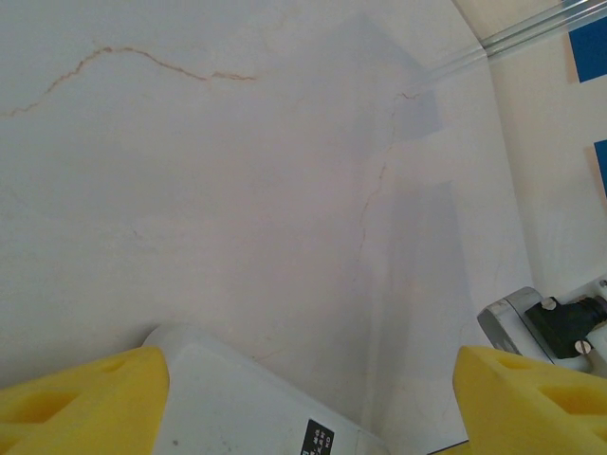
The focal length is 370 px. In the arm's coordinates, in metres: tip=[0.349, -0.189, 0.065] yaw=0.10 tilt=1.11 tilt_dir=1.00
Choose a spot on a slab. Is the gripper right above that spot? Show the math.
Slab: at (237, 403)
Where the gripper would land: (226, 364)
Gap right in the image ~ 0.006 m
Gap up in the image ~ -0.012 m
Image right, in the arm's axes = (cos(yaw), sin(yaw)) = (cos(0.10), sin(0.10)) = (0.995, 0.100)
Image up, in the arm's axes = (-sin(yaw), cos(yaw)) = (-0.100, 0.995)
Move = gap right * image right + gap up * image up = 0.006 * (0.995, 0.100) + (-0.012) * (-0.100, 0.995) = (0.007, -0.011) m
Target = tip + move = (0.349, -0.189) + (0.007, -0.011) = (0.356, -0.200) m
Distance to move = sqrt(0.007**2 + (-0.011)**2) = 0.013 m
Lined up (within 0.02 m)? 0.013 < 0.02, so yes
